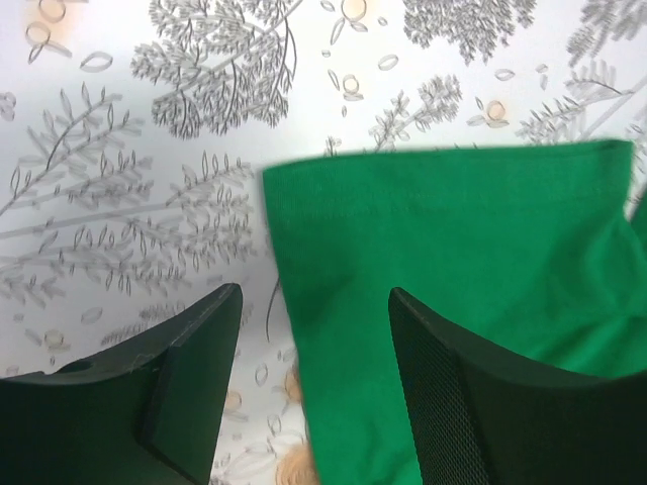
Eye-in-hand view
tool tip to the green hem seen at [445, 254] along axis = 2.9 centimetres
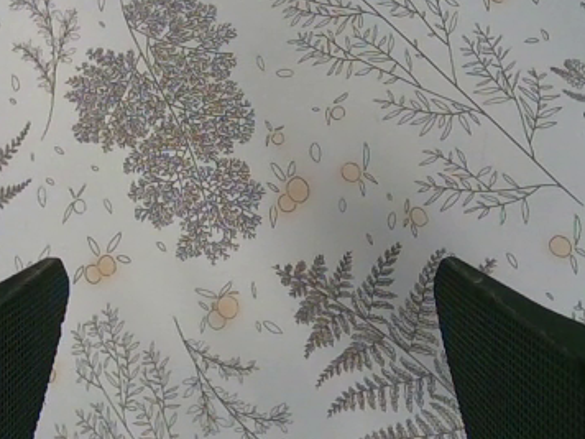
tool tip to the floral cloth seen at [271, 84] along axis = 14.1 centimetres
